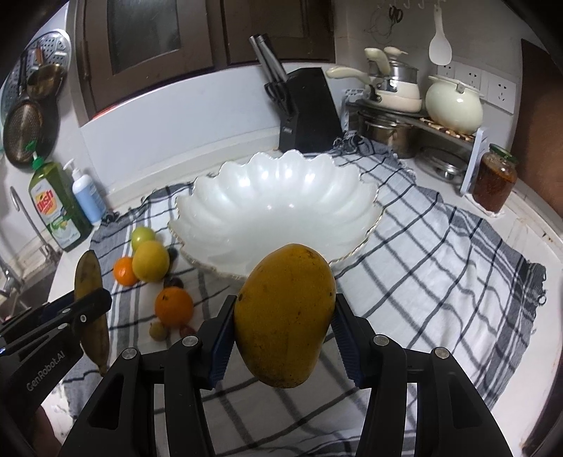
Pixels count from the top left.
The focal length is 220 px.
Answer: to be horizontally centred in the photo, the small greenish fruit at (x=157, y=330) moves right.
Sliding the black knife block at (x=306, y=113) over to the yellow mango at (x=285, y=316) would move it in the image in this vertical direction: down.
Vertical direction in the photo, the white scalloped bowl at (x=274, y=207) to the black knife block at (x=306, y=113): up.
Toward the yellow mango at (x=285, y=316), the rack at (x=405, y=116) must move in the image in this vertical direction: down.
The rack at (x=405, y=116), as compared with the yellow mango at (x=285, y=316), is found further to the right in the image.
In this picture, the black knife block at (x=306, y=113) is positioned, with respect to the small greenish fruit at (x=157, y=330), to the right.
